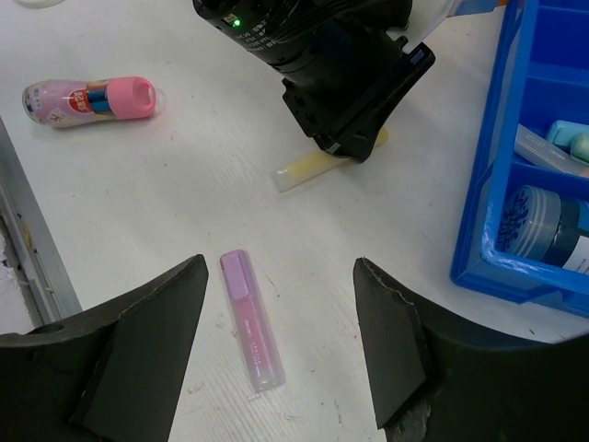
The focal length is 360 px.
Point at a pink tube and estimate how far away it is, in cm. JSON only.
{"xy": [250, 322], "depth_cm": 30.0}
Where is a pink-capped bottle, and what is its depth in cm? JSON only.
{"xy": [86, 99], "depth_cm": 37.3}
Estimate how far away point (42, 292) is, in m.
0.343
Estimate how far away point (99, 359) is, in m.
0.071
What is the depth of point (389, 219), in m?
0.324
